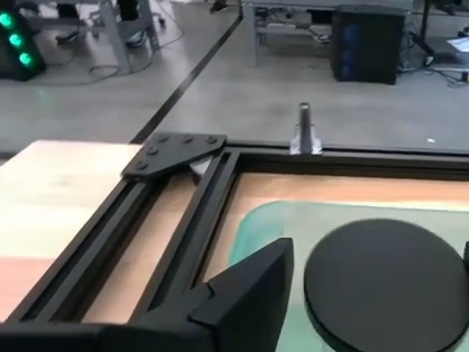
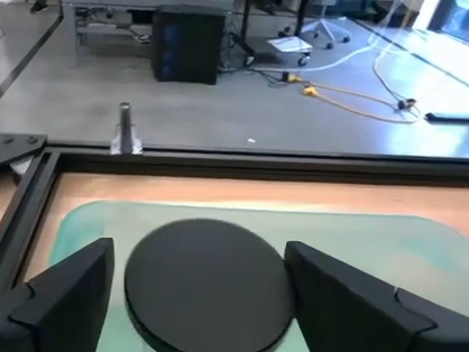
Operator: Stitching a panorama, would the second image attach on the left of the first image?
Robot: No
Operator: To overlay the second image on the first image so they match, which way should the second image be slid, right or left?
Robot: Right
